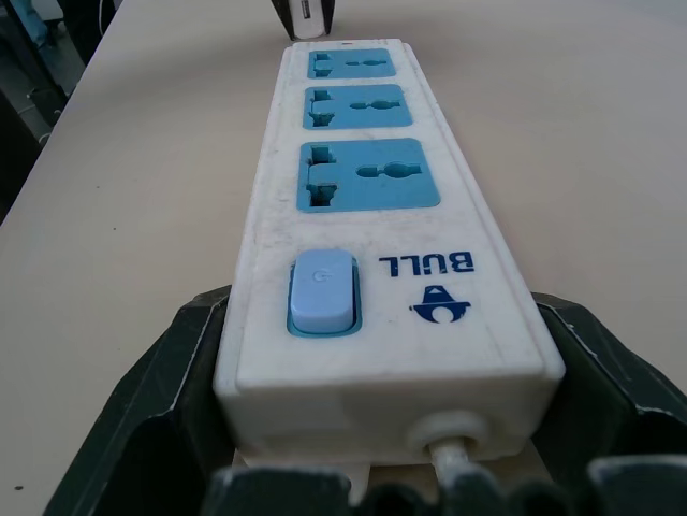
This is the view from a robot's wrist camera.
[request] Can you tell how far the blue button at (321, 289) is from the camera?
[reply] Around 7.2 cm
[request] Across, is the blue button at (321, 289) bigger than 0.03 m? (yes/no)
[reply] No
